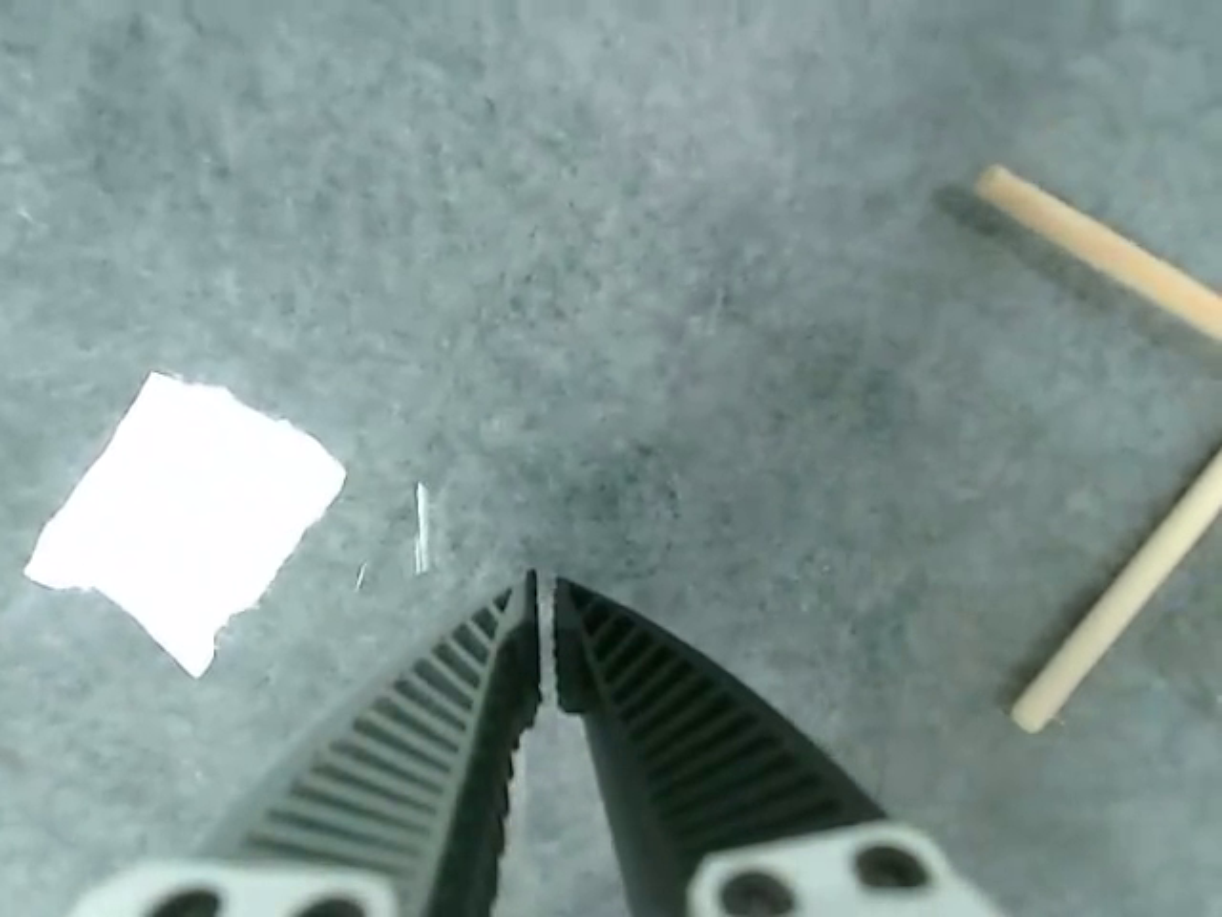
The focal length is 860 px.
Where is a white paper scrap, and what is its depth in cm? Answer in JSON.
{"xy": [184, 512], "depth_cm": 13.7}
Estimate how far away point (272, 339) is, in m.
0.133
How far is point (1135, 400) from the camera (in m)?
0.149
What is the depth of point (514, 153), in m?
0.131
